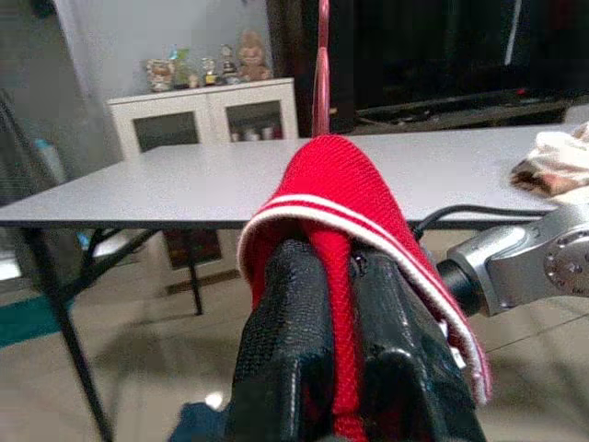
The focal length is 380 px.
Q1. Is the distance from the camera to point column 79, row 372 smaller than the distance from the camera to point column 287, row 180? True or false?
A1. false

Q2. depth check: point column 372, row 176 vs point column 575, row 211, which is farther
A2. point column 575, row 211

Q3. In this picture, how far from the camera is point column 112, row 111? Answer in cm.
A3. 126.8 centimeters

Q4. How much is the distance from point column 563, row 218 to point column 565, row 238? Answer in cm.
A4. 2.4 centimeters

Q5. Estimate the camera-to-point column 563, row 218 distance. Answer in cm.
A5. 28.6 centimeters

